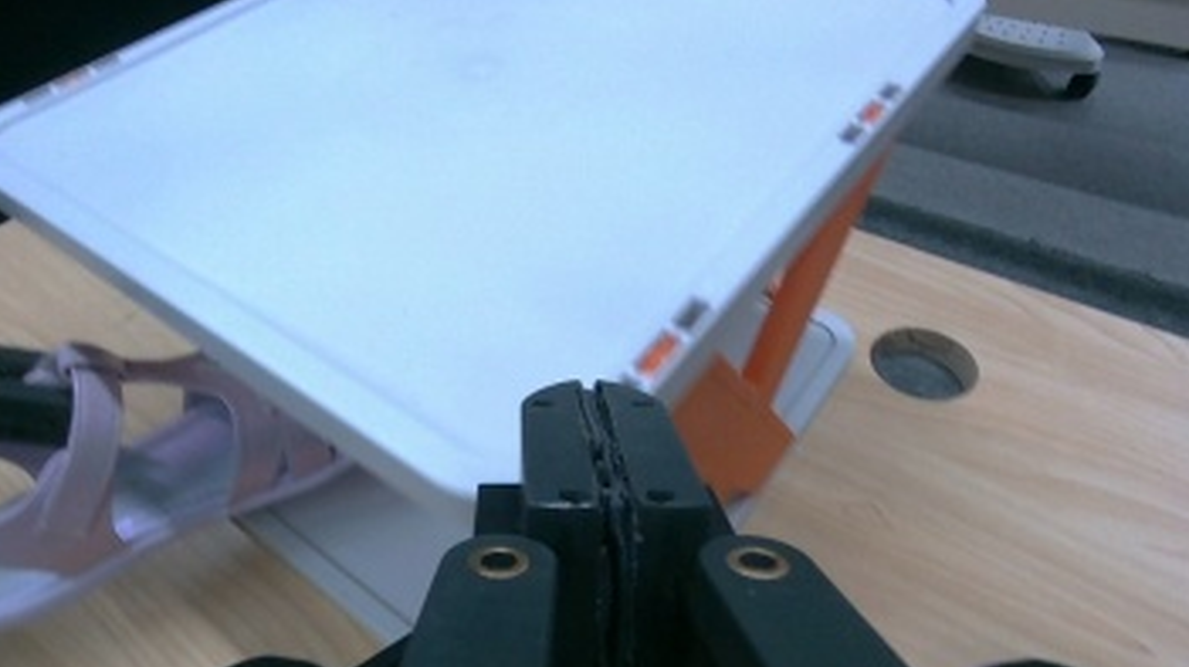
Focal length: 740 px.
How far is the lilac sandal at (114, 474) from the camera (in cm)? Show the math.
Real size ≈ 7.6 cm
Edges: (58, 354), (148, 547)
Apparent size = √((148 - 58)² + (547 - 354)²) = 213 px
Distance from the camera = focal length × real size / apparent size = 740 × 7.6 / 213 = 26.4 cm
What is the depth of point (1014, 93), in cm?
161.0
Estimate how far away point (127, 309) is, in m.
0.437
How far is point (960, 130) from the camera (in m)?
1.534
